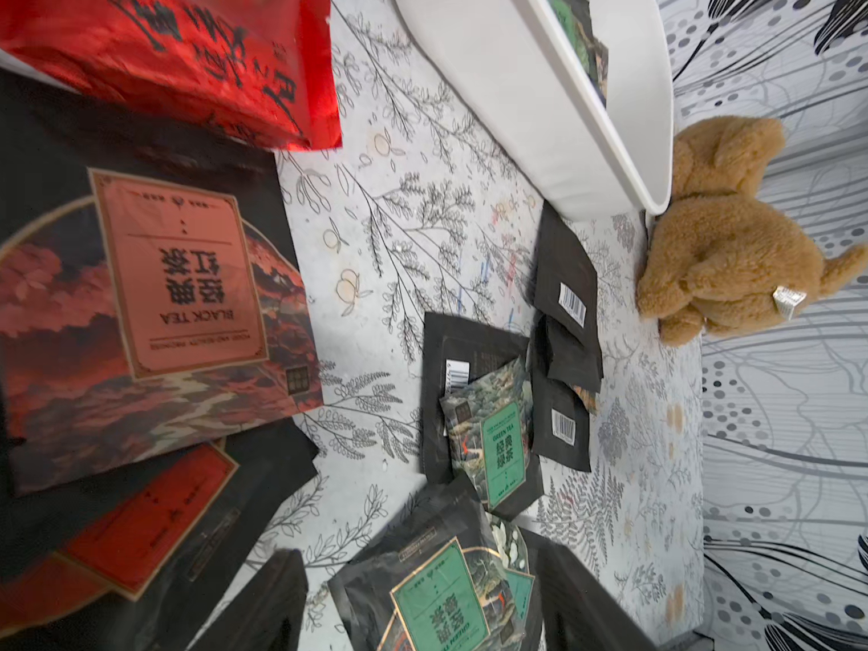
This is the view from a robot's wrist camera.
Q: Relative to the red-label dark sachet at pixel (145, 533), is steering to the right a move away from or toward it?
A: away from
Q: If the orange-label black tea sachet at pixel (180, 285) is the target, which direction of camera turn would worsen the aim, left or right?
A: right
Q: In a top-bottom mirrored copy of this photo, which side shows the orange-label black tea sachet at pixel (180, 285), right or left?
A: left
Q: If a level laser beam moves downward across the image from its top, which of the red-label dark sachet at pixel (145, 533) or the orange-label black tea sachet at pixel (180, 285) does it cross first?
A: the orange-label black tea sachet
